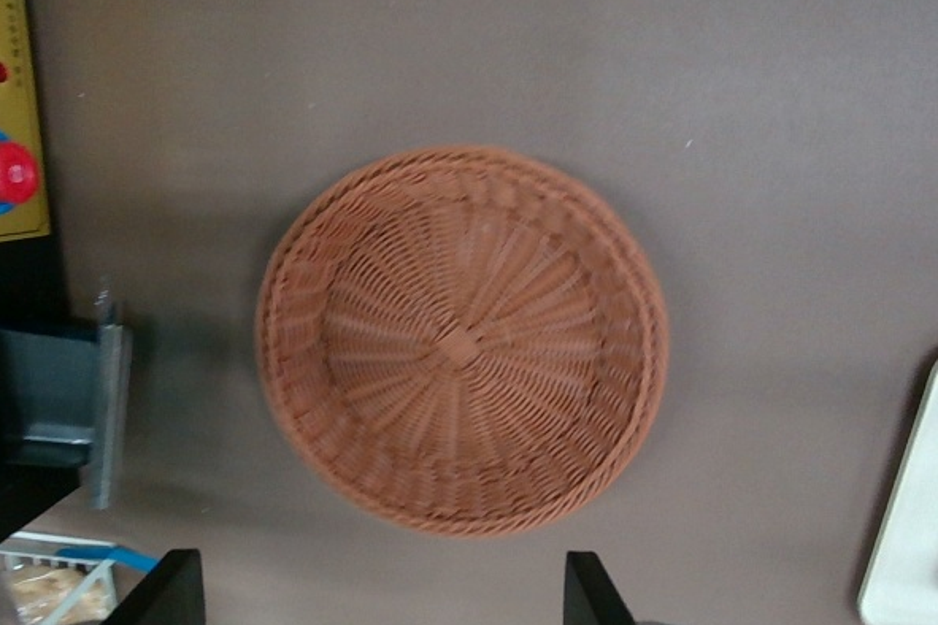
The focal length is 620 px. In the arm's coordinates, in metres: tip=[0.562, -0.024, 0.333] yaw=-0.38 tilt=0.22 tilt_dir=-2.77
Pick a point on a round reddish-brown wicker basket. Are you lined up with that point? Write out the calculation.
Round reddish-brown wicker basket: at (462, 340)
Where the gripper would land: (482, 303)
Error right in the image ≈ -0.015 m
Error up in the image ≈ -0.030 m
Image right, in the arm's axes = (cos(yaw), sin(yaw)) = (cos(-0.38), sin(-0.38)) = (0.929, -0.371)
Image up, in the arm's axes = (-sin(yaw), cos(yaw)) = (0.371, 0.929)
Move = error right * image right + error up * image up = -0.015 * (0.929, -0.371) + (-0.030) * (0.371, 0.929) = (-0.025, -0.022) m
Goal = tip + move = (0.562, -0.024) + (-0.025, -0.022) = (0.537, -0.046) m
Length of the move = sqrt((-0.025)^2 + (-0.022)^2) = 0.033 m
Lined up (within 0.02 m)? 0.033 >= 0.02, so no
